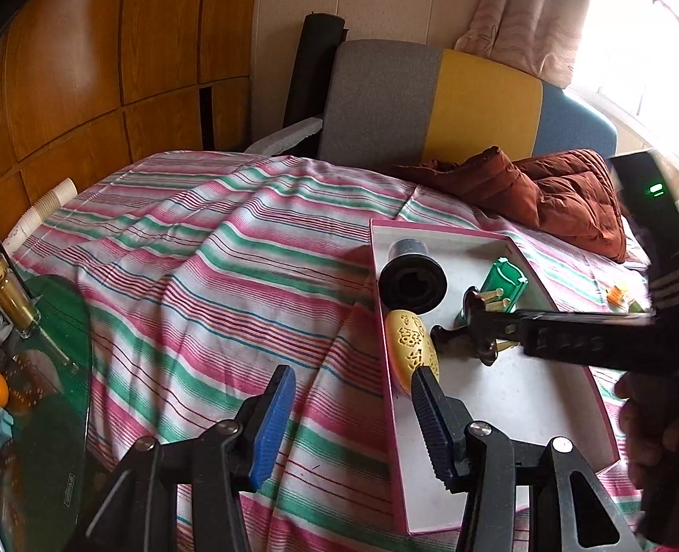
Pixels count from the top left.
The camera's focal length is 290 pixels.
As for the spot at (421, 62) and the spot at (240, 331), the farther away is the spot at (421, 62).
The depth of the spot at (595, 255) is 0.41 m.
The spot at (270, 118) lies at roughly 1.28 m from the camera.
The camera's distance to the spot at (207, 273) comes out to 0.29 m.
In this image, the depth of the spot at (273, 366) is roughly 0.21 m.
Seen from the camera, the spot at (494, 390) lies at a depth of 0.20 m.
